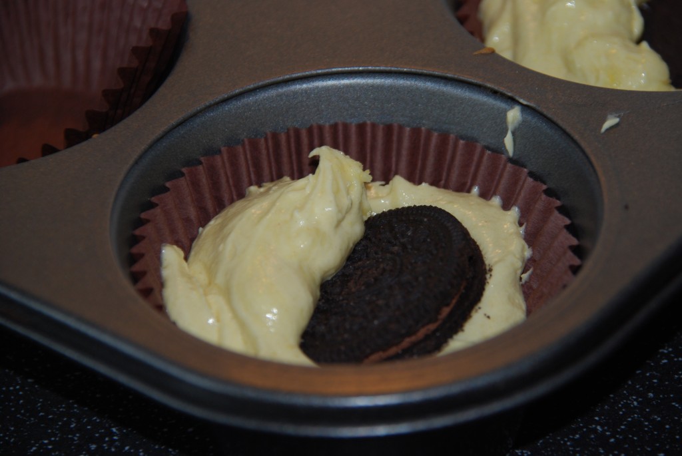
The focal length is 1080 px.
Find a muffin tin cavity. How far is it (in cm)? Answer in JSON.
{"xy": [341, 132], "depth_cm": 18.2}
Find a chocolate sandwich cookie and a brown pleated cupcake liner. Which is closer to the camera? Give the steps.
Chocolate sandwich cookie: pixel (398, 290), depth ~ 15.3 cm
Brown pleated cupcake liner: pixel (383, 167), depth ~ 18.6 cm
Depths: 15.3 < 18.6
Closer: chocolate sandwich cookie
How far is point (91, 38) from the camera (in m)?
0.209
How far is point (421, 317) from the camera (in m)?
0.149
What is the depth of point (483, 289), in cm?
16.0
